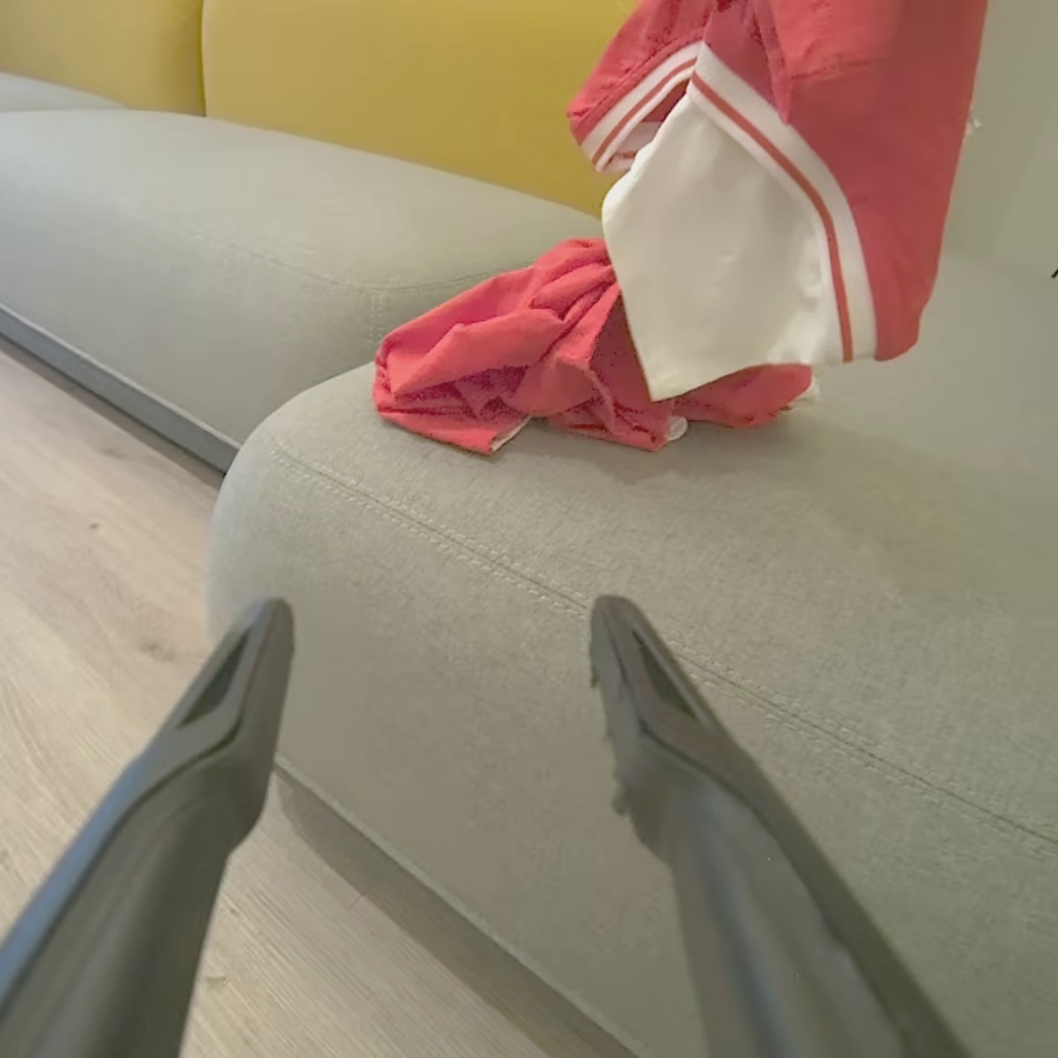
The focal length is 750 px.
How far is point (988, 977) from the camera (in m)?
0.272
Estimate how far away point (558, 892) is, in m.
0.377
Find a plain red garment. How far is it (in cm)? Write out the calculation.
Position in the image: (517, 355)
Edges: (590, 239), (593, 435)
Size in the image = √((593 − 590)² + (435 − 239)²) = 196 px
Real size ≈ 10.2 cm
Depth = focal length × real size / size in the image = 750 × 10.2 / 196 = 39.0 cm
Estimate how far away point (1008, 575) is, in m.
0.349
